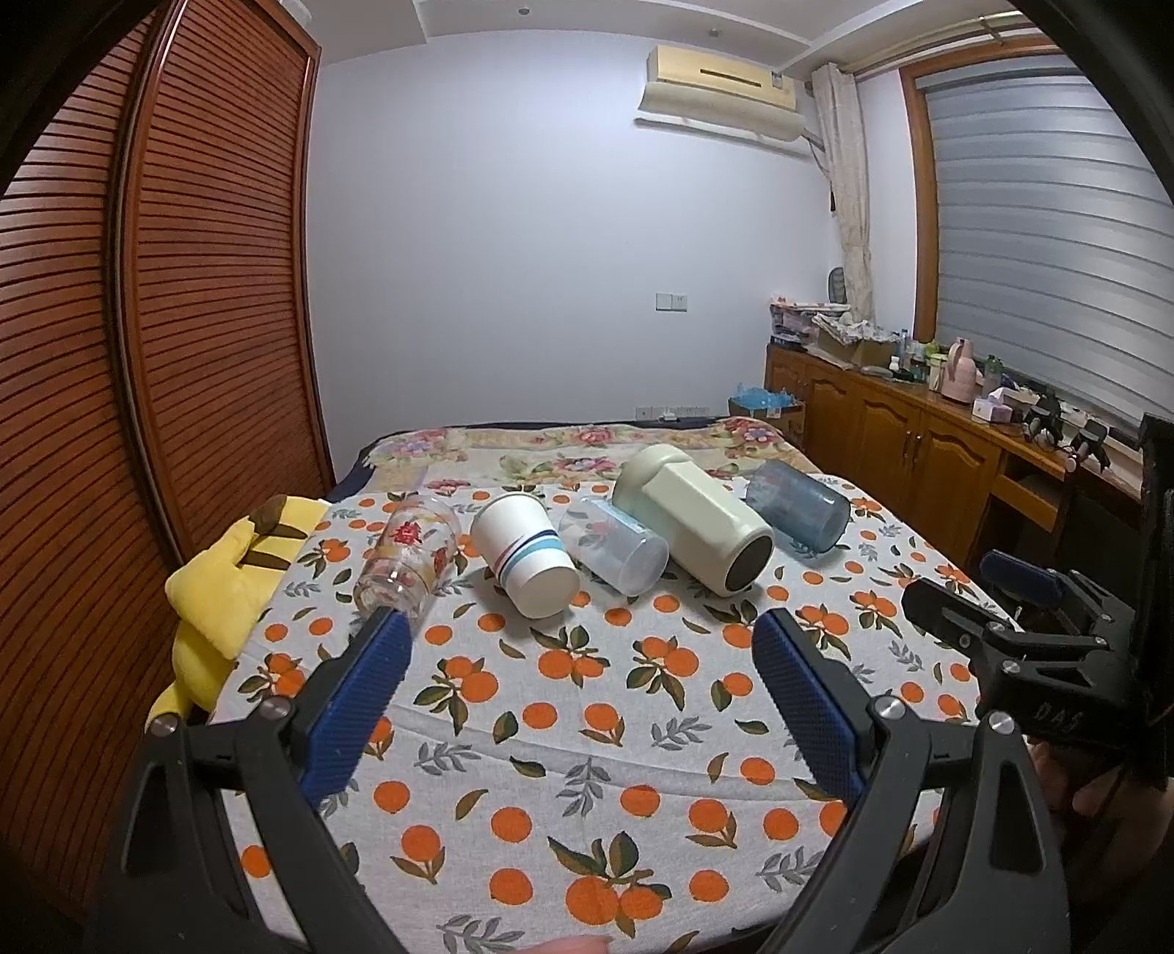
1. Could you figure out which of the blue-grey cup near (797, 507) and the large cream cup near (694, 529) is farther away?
The blue-grey cup
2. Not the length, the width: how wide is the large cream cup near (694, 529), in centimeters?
6.9 cm
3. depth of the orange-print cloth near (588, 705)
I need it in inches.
10.1 in
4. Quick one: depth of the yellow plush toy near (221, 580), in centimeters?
42.1 cm
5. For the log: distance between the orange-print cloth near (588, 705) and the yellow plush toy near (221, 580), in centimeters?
48.7 cm
